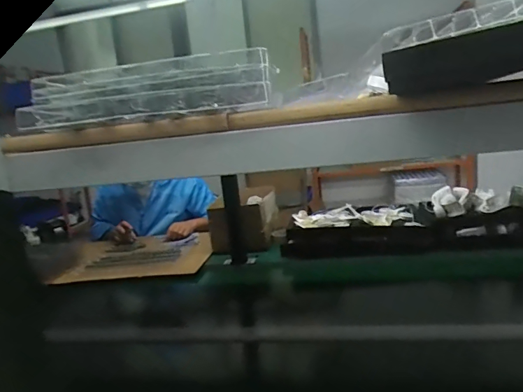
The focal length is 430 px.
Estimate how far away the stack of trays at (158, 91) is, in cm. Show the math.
Endpoints: (15, 110), (269, 78)
Real size ≈ 24.7 cm
Apparent size = √((269 - 15)² + (110 - 78)²) = 256 px
Depth = focal length · real size / apparent size = 430 · 24.7 / 256 = 41.5 cm
